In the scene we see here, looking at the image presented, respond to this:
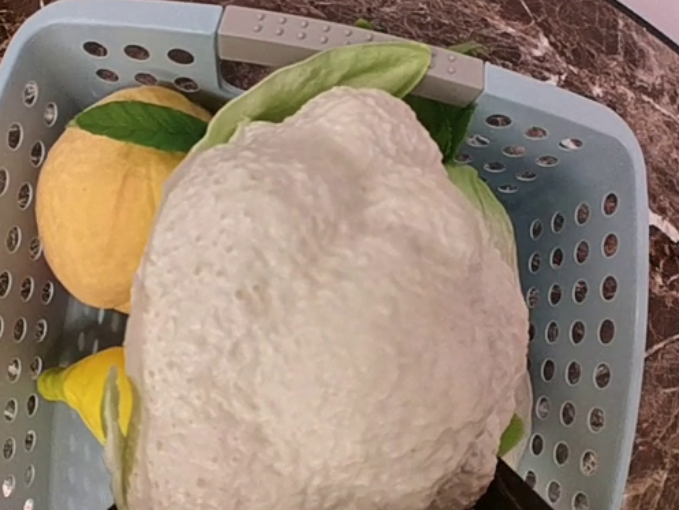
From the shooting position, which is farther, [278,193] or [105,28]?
[105,28]

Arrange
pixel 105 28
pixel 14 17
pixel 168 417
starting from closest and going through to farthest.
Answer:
pixel 168 417 → pixel 105 28 → pixel 14 17

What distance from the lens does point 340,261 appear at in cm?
7.1

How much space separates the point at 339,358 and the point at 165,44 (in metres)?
0.106

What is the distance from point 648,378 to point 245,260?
0.818 feet

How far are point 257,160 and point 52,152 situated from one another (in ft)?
0.287

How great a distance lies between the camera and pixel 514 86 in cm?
13.0

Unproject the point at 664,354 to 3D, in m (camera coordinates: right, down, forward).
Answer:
(0.188, 0.058, 0.222)

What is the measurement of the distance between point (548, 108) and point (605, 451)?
0.369 feet

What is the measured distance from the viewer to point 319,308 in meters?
0.067

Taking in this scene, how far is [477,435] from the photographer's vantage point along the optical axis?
7.2cm

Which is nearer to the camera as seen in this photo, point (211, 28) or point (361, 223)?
point (361, 223)

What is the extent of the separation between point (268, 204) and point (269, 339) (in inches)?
0.80

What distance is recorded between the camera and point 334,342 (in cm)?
6.5

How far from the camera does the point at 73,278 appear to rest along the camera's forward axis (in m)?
0.120

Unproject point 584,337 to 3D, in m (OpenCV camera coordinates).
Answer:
(0.089, 0.030, 0.152)

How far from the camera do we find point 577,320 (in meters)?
0.158

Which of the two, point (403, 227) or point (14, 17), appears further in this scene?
point (14, 17)

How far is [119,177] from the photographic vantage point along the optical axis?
4.50 inches

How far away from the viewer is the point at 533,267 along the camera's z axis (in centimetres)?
19.3

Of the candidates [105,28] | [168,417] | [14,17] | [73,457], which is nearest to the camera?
[168,417]

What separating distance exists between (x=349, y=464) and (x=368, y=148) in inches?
2.17

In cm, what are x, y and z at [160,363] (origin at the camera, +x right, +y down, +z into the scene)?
(-2.6, 1.6, 6.5)
